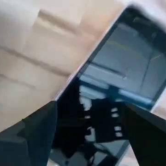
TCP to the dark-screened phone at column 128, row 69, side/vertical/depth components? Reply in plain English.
0.037 metres to the right, 0.019 metres up and 0.039 metres forward to reach the dark-screened phone at column 128, row 69.

